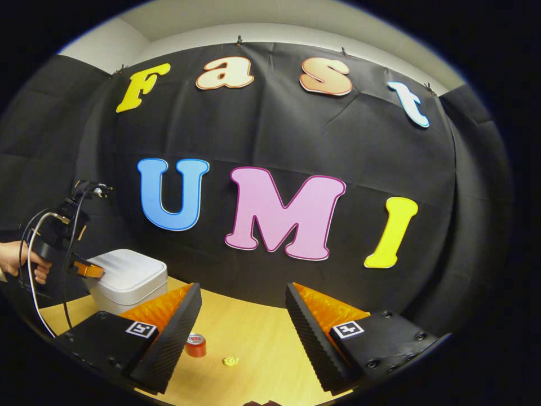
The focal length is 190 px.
estimated depth of the bin at pixel column 125, row 281 (millimeters) ... 253
the surface at column 198, row 154 → the bin at pixel column 125, row 281 length (millimeters) ... 495
the surface at column 125, row 114 distance from viewpoint (millimeters) ... 561
measured distance the surface at column 371, row 298 to the surface at column 125, row 114 (millimeters) ... 1496
